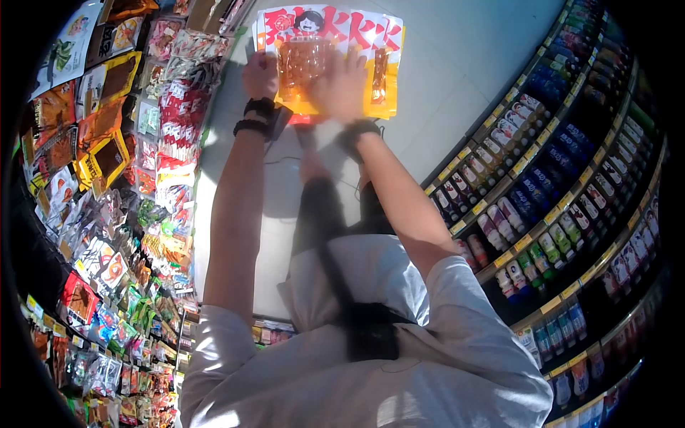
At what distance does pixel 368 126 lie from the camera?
320mm

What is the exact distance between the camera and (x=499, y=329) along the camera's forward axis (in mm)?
166

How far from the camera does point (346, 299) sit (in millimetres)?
393

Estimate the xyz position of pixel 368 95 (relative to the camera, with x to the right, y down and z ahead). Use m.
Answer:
(0.058, -0.265, 0.436)

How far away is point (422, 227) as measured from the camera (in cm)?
27.3

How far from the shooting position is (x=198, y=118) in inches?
27.73

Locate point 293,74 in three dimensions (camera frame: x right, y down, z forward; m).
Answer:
(-0.104, -0.295, 0.387)

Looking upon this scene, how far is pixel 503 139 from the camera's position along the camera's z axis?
905 millimetres

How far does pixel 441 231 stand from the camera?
0.272 metres

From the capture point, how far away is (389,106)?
0.462 metres

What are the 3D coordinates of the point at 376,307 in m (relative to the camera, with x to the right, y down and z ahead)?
(0.064, 0.175, 0.382)

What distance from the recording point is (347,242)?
497 millimetres
